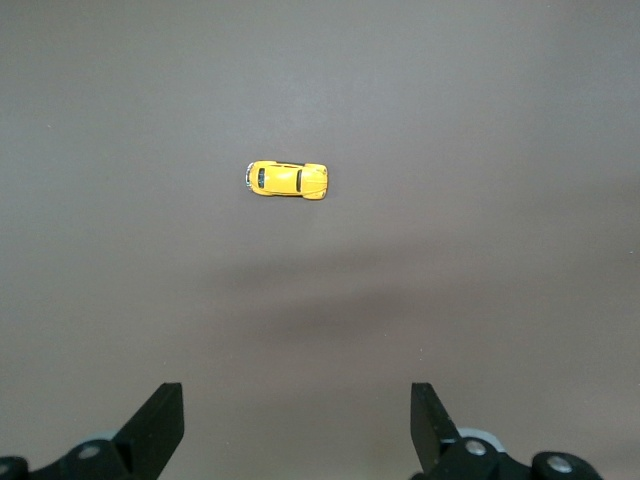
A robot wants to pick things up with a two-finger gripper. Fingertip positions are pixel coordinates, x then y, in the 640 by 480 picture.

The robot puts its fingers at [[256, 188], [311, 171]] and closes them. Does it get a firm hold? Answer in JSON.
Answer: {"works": false, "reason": "too_narrow"}

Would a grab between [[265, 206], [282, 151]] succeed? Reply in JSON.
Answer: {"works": true}

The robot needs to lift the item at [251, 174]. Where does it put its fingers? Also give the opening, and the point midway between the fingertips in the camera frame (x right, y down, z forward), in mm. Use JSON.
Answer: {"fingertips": [[284, 202], [289, 156]], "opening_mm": 62, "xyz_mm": [-50, -88, 528]}

